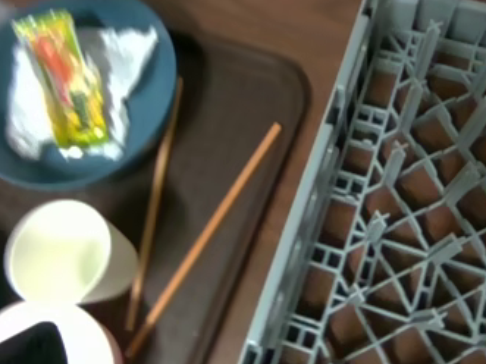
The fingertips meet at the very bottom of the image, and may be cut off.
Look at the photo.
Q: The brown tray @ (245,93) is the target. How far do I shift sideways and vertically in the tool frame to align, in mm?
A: 48 to the left and 39 down
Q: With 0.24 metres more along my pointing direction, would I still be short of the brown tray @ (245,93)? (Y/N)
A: Y
